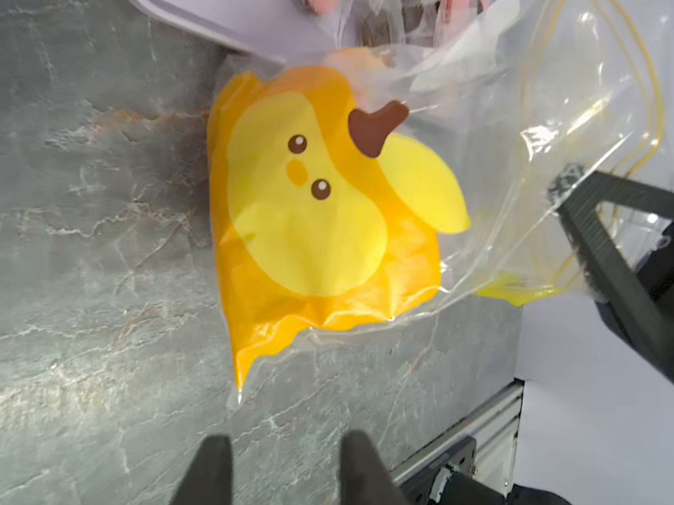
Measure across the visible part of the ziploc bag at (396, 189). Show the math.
Physical size ≈ 16.8 cm
Endpoints: (213, 231), (665, 128)
Size in pixels = √((665 - 213)² + (231 - 128)²) = 464 px
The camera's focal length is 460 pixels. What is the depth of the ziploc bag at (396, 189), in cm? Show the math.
Distance from the camera = focal length · physical size / size in pixels = 460 · 16.8 / 464 = 16.7 cm
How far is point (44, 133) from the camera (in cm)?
17.3
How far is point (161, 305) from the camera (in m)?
0.22
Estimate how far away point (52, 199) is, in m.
0.18
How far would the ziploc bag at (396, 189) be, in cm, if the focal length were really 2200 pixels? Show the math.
Distance from the camera = focal length · physical size / size in pixels = 2200 · 16.8 / 464 = 79.7 cm
